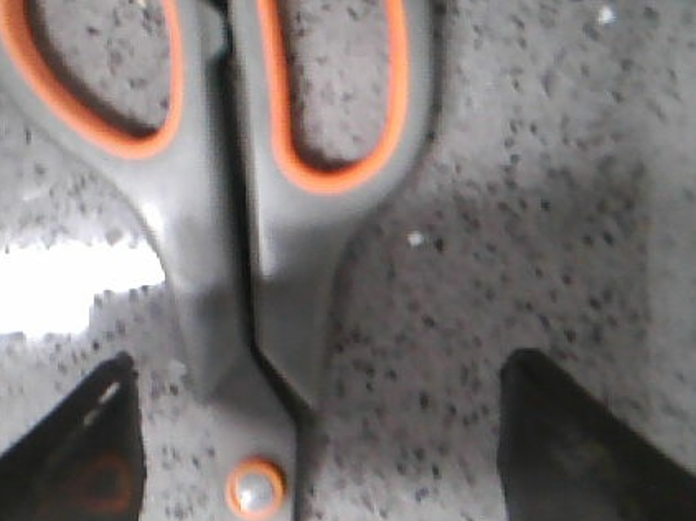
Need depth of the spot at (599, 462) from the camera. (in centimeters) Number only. 8.6
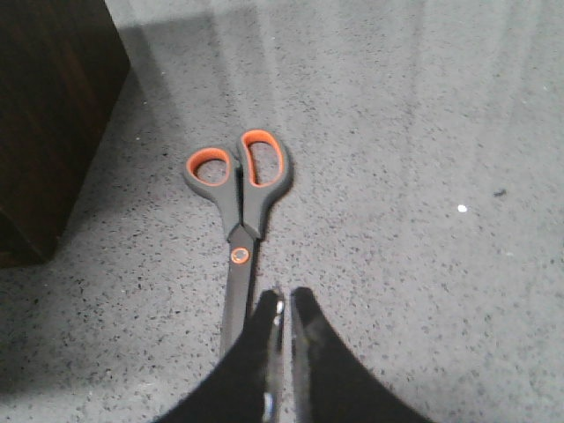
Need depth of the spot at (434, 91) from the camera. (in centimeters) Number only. 35.5
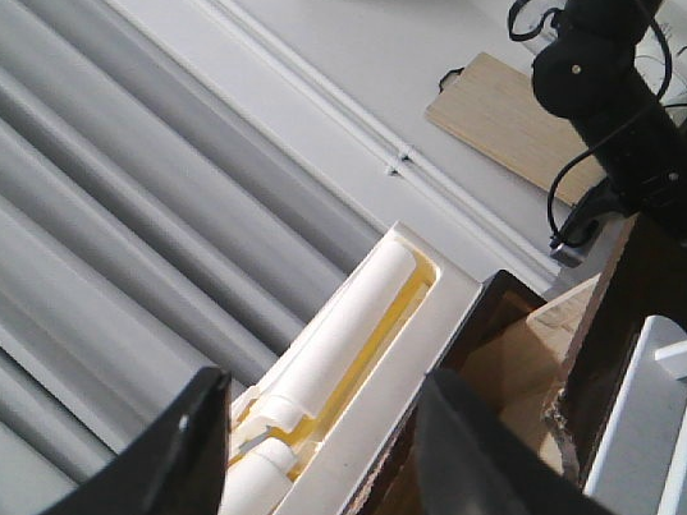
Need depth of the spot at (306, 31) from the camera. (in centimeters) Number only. 132.7
